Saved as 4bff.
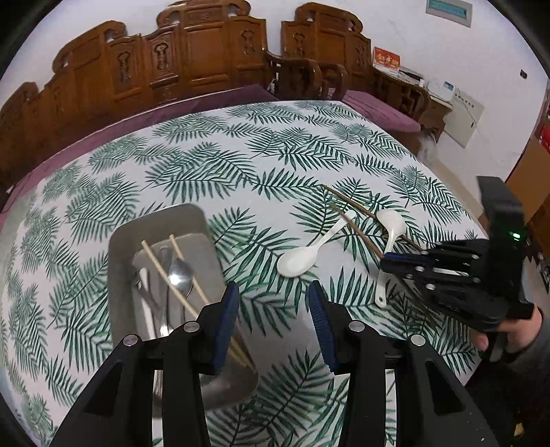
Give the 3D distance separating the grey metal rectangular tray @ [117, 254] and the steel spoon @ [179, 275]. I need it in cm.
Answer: 8.3 cm
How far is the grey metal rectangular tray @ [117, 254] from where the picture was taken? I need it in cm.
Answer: 20.1 cm
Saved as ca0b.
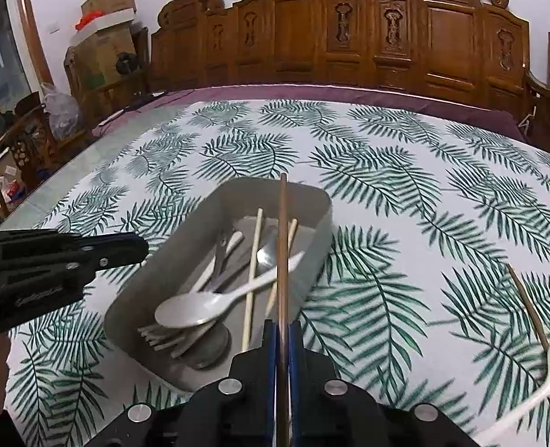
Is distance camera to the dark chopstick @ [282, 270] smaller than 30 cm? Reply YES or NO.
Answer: YES
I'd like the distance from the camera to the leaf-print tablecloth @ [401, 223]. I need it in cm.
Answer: 29.6 cm
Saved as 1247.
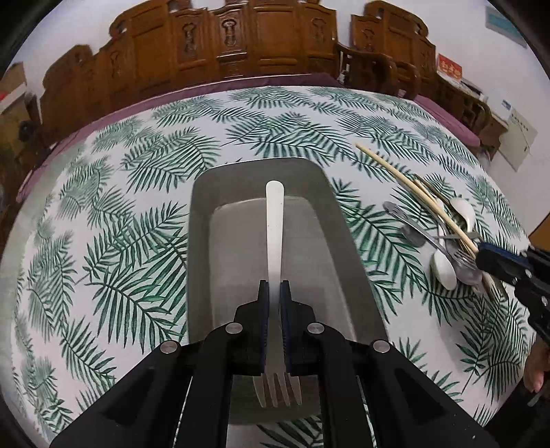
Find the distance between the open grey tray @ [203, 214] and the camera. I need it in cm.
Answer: 20.2 cm
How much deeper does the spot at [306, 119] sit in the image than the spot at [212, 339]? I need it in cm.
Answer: 29.0 cm
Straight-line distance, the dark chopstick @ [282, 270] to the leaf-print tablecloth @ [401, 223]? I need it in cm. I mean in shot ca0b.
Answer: 20.8 cm
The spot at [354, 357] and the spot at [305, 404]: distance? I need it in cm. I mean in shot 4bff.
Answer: 14.7 cm
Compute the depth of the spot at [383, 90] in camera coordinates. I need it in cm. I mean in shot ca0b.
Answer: 108.8 cm
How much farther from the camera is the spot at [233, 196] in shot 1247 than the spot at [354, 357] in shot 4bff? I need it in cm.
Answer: 15.9 cm
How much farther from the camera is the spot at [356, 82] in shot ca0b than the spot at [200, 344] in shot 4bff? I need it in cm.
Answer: 106.1 cm
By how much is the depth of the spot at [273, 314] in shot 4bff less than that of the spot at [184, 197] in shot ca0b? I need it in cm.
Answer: 18.9 cm
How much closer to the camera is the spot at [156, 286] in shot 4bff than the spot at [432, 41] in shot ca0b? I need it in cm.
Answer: 67.1 cm
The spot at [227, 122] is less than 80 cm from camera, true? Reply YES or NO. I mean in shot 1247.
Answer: YES
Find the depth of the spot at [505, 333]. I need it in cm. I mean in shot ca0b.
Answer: 17.7 cm
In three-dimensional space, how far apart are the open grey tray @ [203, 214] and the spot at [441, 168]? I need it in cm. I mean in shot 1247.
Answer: 41.8 cm
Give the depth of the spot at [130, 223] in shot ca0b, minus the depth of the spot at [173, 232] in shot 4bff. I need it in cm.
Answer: 12.6 cm
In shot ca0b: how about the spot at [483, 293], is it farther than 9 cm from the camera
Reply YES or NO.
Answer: YES
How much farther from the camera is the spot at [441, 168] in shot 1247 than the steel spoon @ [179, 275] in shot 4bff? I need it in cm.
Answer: 8.2 cm
